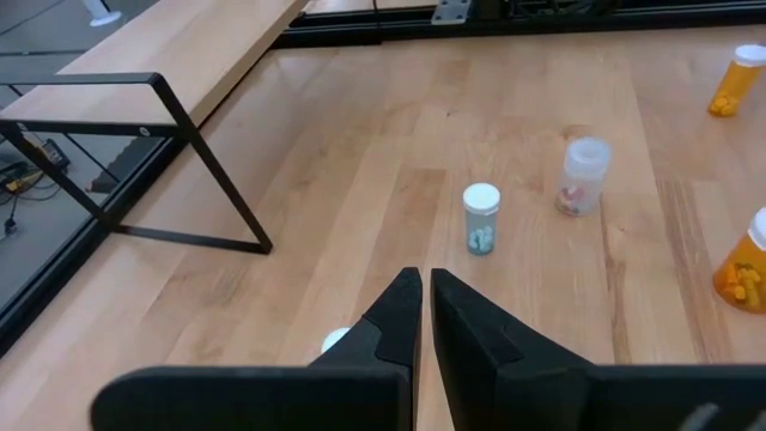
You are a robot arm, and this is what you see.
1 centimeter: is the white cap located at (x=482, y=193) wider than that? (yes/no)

yes

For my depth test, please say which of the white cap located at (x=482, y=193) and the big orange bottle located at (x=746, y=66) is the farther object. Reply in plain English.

Ranking the white cap located at (x=482, y=193) and the big orange bottle located at (x=746, y=66) by depth, the farther comes out as the big orange bottle.

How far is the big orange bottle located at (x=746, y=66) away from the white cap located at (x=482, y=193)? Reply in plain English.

The segment joining the big orange bottle located at (x=746, y=66) and the white cap located at (x=482, y=193) has a length of 27.6 centimeters.

